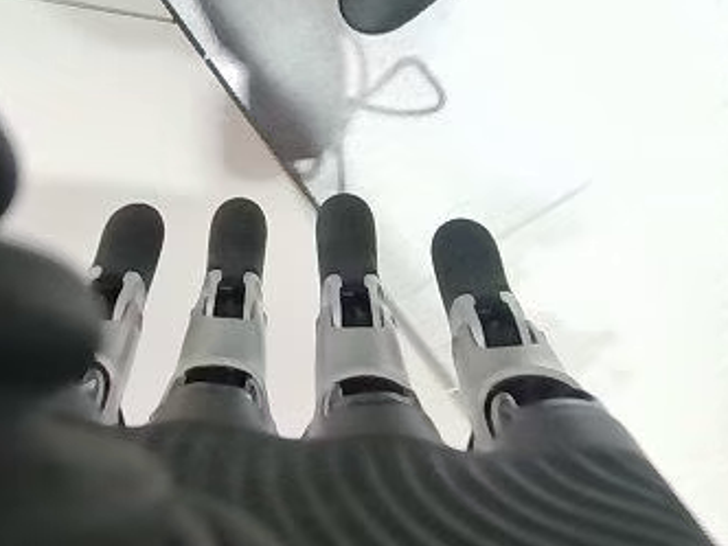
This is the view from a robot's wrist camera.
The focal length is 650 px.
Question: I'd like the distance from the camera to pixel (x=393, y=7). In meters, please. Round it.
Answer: 0.52 meters

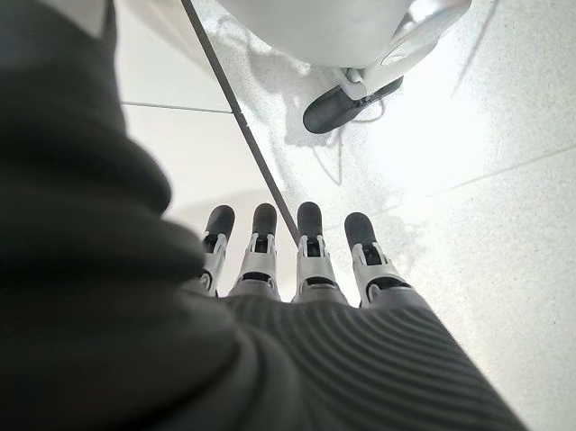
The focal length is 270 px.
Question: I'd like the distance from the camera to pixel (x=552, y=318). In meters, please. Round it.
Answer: 0.54 meters

